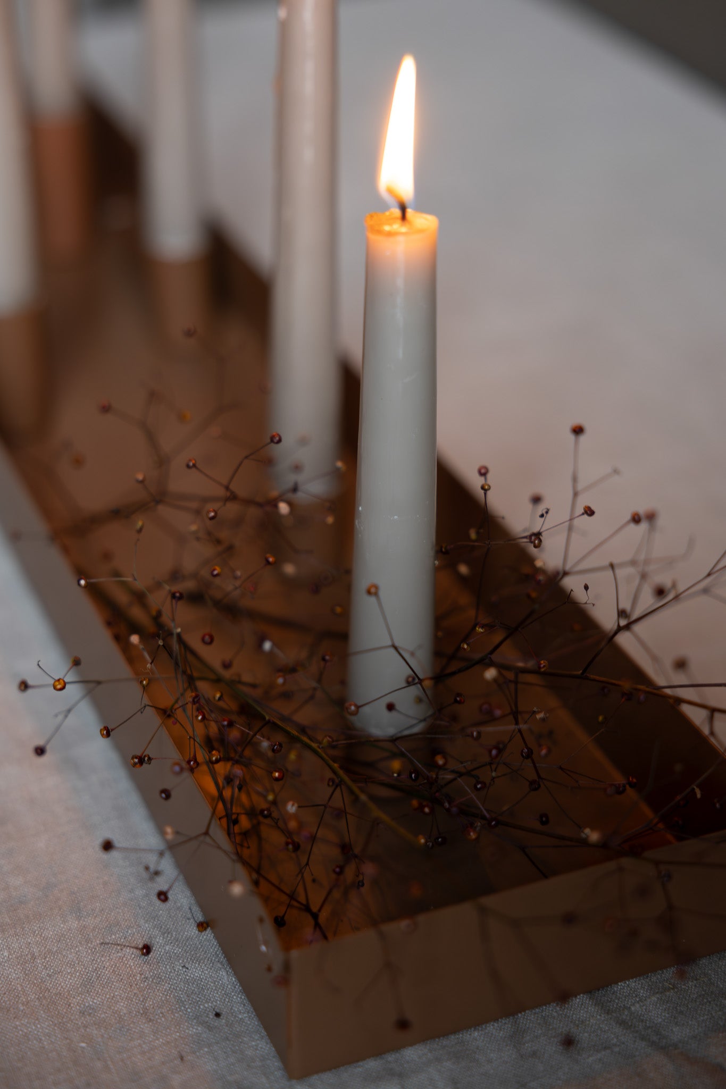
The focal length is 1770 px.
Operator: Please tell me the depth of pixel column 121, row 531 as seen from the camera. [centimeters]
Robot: Approximately 59.8 centimeters.
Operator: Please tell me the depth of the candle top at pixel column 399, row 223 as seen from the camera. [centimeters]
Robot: Approximately 43.9 centimeters.
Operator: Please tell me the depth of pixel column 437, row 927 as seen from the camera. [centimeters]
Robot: Approximately 41.7 centimeters.
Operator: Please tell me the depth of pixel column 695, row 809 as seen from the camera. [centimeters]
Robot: Approximately 46.5 centimeters.
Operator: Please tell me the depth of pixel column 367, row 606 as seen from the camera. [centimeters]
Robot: Approximately 48.0 centimeters.
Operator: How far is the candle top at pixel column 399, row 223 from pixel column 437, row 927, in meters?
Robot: 0.172 meters or so.
